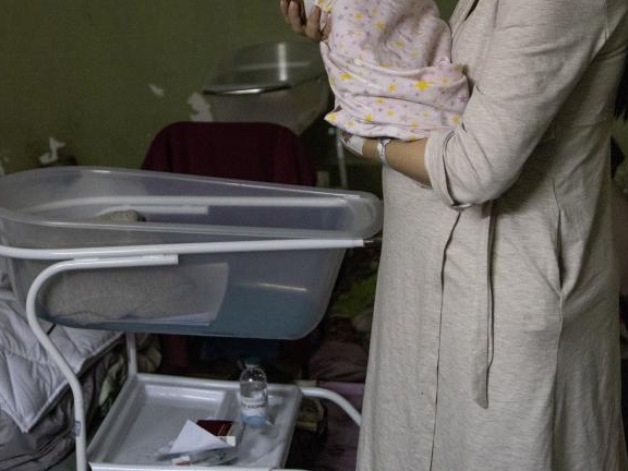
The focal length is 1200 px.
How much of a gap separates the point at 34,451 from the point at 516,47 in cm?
189

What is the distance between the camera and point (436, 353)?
1661 mm

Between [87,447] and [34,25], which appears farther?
[34,25]

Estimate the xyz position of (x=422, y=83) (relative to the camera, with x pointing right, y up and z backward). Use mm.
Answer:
(143, 201, -1574)

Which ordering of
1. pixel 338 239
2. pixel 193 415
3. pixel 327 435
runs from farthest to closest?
1. pixel 327 435
2. pixel 193 415
3. pixel 338 239

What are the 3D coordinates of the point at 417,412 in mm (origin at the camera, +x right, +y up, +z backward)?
(145, -249, -1709)

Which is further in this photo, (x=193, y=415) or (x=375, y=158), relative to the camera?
(x=193, y=415)

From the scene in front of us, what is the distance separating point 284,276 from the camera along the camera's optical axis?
215 cm

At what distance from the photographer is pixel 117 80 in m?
4.50

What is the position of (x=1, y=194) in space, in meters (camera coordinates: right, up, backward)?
(-0.59, 0.08, -2.27)

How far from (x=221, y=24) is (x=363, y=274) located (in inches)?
42.6

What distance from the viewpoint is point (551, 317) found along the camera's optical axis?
1.58 m

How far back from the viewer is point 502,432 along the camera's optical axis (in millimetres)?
1622

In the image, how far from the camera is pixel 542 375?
1593 millimetres

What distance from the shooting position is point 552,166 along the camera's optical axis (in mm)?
1578

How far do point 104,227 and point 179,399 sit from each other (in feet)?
1.84

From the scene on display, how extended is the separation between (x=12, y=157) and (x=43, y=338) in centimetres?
262

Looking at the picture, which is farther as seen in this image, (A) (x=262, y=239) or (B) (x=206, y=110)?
(B) (x=206, y=110)

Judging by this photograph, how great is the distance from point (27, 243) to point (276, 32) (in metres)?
2.39

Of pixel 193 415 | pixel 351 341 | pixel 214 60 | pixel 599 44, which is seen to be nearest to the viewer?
pixel 599 44

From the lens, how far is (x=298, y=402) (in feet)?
8.07

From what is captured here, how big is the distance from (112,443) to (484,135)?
1.17 m

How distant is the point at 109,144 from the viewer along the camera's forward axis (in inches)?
180
